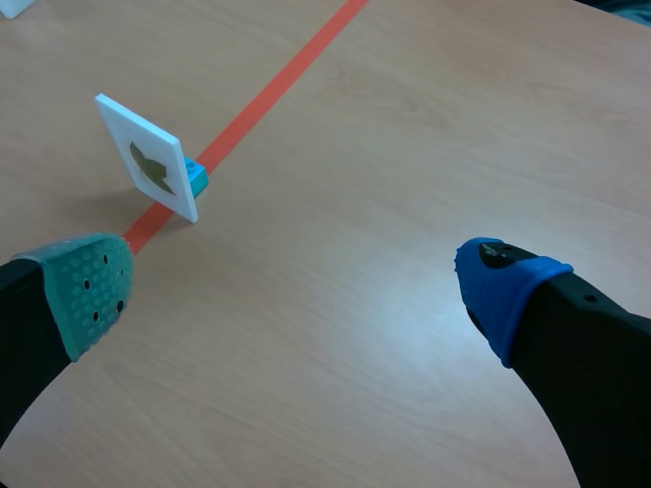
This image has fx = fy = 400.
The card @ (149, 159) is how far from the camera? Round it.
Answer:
Approx. 27 cm.
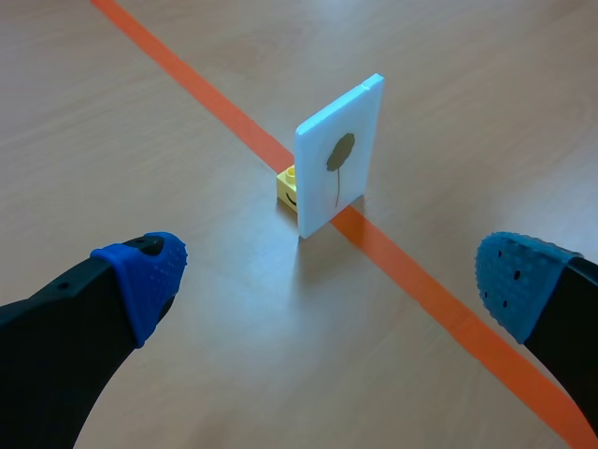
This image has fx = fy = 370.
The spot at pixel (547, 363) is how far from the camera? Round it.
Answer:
Approx. 9 cm.
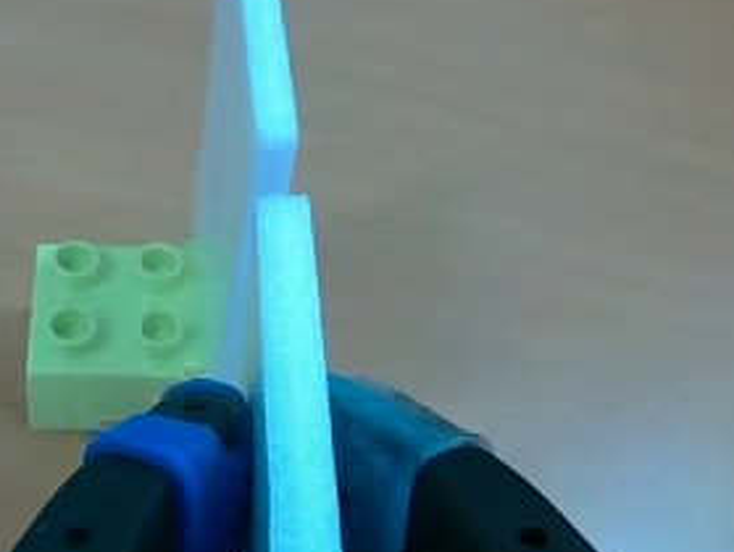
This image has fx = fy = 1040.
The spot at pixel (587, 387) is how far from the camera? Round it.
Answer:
Approx. 24 cm.
